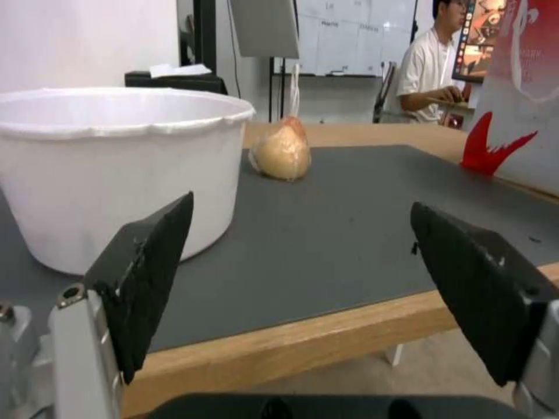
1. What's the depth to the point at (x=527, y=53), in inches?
Looks like 17.1 inches.
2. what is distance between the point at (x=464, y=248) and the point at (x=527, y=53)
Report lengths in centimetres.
It comes to 50.4 centimetres.
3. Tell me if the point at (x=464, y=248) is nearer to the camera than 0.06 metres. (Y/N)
N
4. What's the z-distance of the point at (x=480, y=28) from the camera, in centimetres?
Roughly 136.3 centimetres from the viewpoint.
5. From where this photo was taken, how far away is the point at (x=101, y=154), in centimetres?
About 19.9 centimetres from the camera.
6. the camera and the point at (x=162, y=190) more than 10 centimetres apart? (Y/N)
Y
